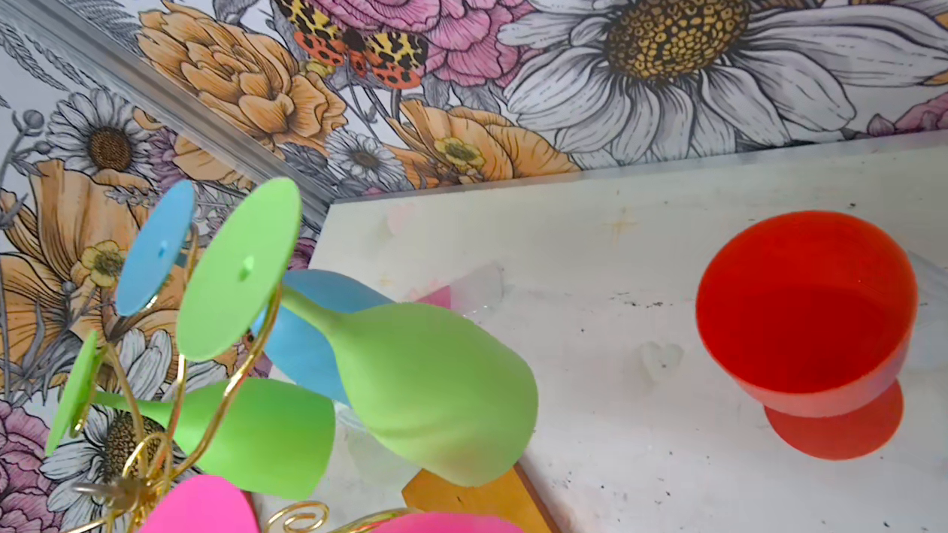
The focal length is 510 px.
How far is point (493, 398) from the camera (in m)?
0.257
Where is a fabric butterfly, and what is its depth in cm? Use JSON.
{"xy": [387, 54], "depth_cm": 49.7}
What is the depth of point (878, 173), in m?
0.366
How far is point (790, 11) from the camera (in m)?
0.329
